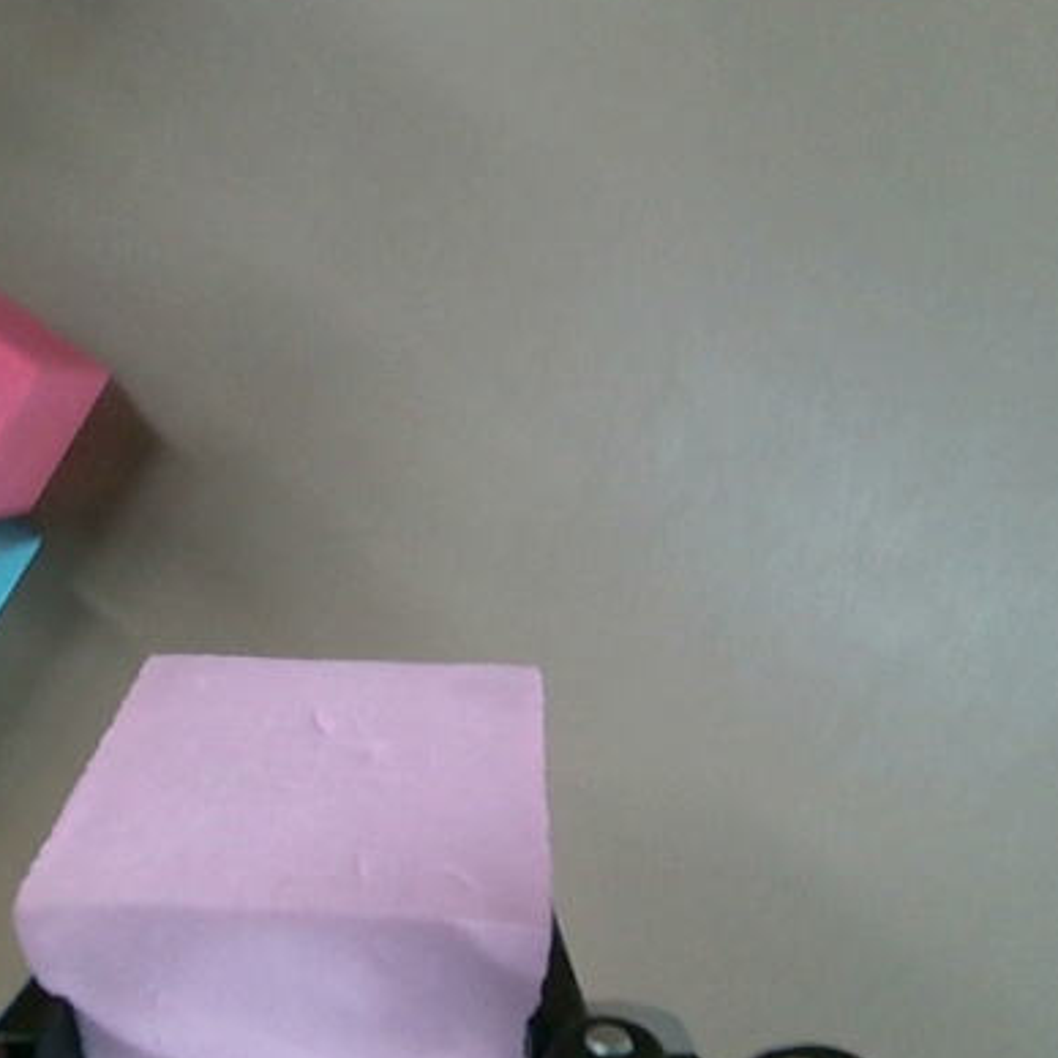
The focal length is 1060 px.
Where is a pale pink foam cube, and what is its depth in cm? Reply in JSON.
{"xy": [284, 901], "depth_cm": 11.8}
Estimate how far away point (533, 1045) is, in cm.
12.1
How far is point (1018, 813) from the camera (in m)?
0.363
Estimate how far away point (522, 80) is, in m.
0.346
